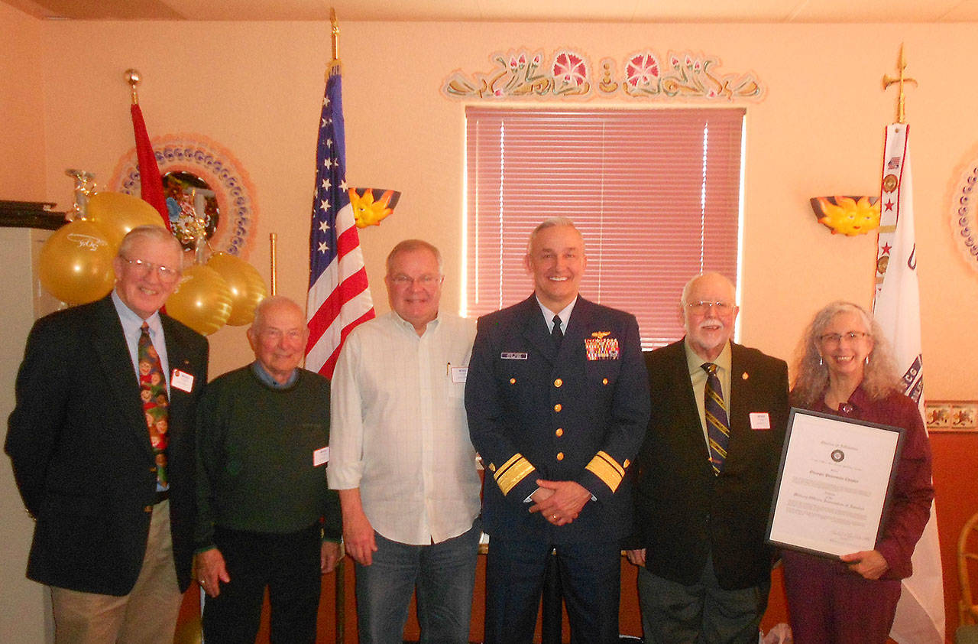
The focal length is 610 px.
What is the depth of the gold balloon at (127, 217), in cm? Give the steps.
Opposite edges: (88, 218), (162, 219)
Actual span ≈ 35.2 cm
Span in pixels = sqrt((162 - 88)^2 + (219 - 218)^2) = 74 px
Distance = focal length * actual span / span in pixels = 610 * 35.2 / 74 = 290.2 cm
